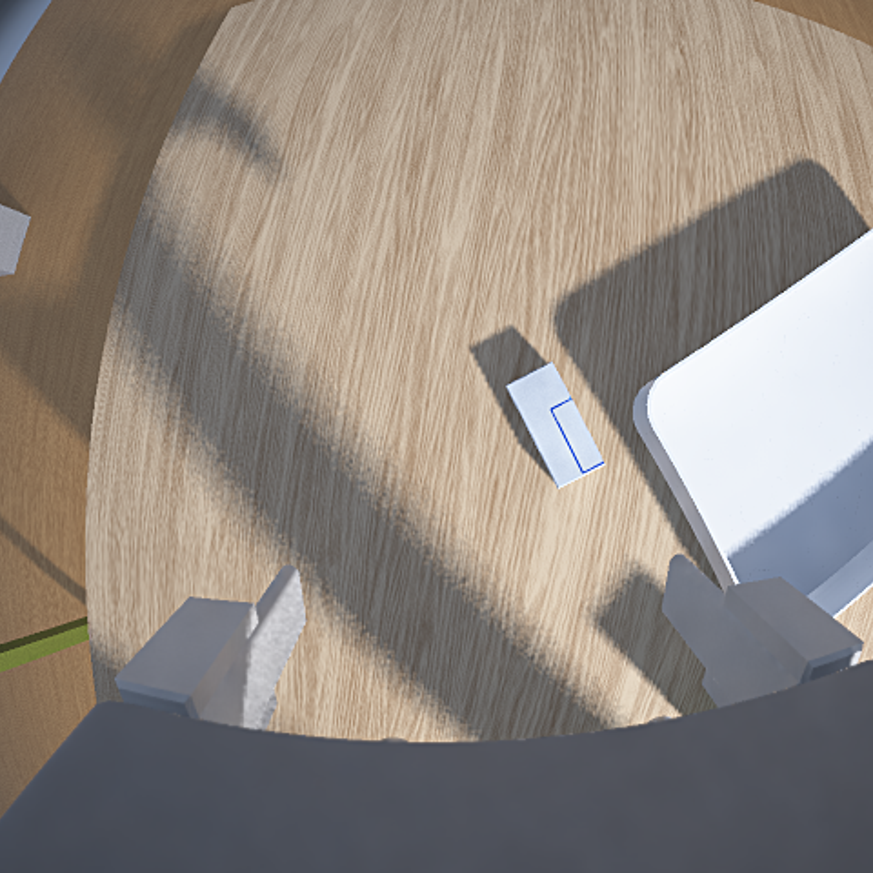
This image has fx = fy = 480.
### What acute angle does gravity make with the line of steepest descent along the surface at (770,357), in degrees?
90°.

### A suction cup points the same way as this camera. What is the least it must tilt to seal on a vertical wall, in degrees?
77°.

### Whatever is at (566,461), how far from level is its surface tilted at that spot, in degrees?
0°.

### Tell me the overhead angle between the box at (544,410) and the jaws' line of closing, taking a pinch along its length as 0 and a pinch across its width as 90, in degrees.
64°.

